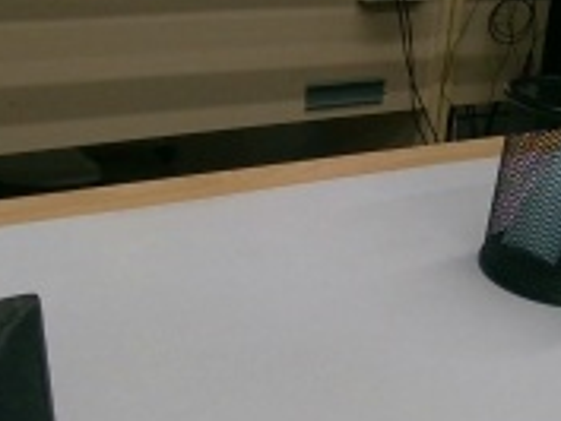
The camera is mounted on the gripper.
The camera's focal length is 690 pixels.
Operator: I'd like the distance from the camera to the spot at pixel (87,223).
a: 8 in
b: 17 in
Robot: b
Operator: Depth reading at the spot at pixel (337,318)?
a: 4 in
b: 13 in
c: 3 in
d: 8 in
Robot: b
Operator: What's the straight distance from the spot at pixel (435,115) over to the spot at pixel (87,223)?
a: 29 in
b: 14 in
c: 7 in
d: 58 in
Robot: d
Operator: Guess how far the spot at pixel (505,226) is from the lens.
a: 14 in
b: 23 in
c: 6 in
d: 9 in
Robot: a
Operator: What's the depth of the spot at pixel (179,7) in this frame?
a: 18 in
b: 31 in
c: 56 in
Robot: c
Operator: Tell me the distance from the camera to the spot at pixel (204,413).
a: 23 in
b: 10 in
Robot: b
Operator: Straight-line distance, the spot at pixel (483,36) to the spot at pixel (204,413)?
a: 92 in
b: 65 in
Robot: b
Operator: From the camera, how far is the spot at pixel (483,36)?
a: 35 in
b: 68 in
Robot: b
